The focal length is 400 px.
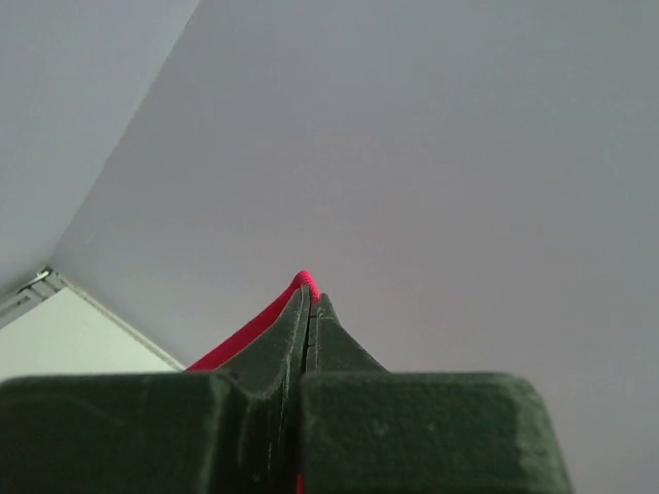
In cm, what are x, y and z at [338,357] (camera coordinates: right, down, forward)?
(0.1, 2.3, 8.6)

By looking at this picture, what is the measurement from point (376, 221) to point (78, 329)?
1.796 ft

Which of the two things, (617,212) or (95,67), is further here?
(617,212)

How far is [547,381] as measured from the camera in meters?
0.662

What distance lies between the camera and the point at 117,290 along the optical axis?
743 mm

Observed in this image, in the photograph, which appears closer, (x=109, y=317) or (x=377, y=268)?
(x=377, y=268)

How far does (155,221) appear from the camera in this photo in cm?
66.2

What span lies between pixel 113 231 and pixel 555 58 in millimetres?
703

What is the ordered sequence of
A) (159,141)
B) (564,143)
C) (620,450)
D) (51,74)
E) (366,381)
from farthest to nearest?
1. (620,450)
2. (159,141)
3. (564,143)
4. (51,74)
5. (366,381)

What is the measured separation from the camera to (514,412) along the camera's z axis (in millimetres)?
32

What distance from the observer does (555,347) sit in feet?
2.080

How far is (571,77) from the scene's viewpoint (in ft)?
1.585

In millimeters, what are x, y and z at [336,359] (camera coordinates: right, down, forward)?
(1, 23, 85)

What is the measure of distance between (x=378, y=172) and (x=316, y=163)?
88mm

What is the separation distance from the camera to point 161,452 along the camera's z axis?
0.099ft

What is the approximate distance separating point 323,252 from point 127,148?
34.1cm

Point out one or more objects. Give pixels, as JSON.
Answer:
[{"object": "shirt", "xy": [248, 333]}]

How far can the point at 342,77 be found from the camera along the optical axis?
523mm
